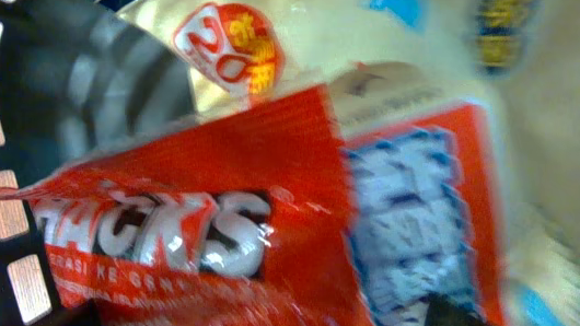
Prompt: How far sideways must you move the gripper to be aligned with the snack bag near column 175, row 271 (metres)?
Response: Left by 0.020 m.

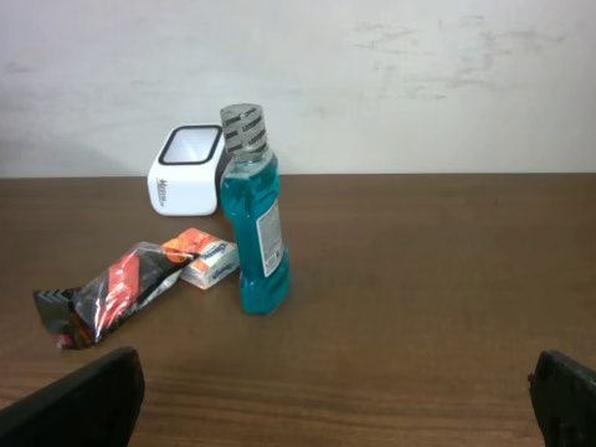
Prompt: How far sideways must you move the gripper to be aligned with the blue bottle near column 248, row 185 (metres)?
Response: Left by 0.065 m.

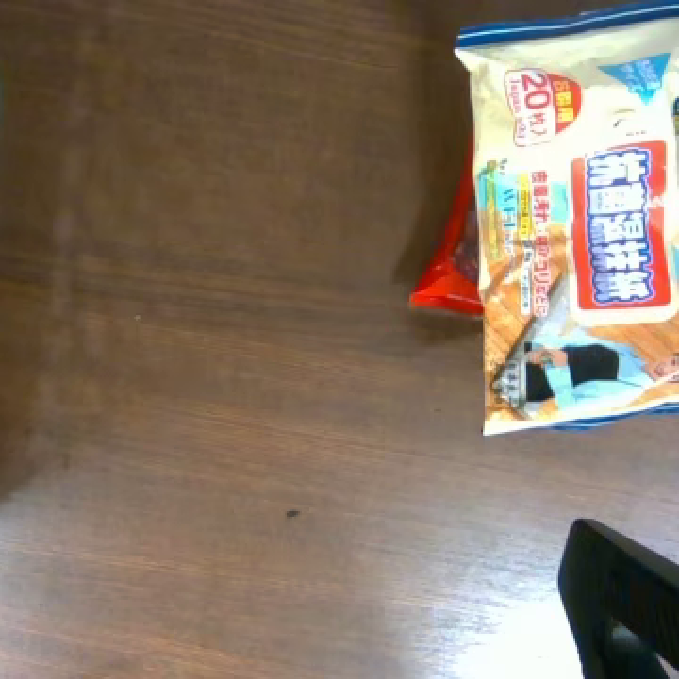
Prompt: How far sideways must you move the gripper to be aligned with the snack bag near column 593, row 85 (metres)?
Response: Right by 0.160 m.

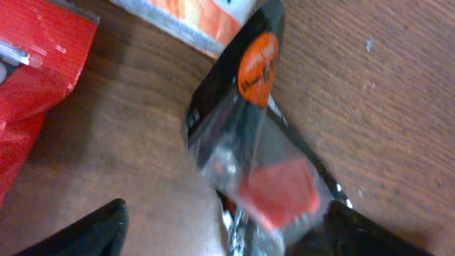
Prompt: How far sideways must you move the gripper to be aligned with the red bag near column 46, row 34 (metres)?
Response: Left by 0.064 m.

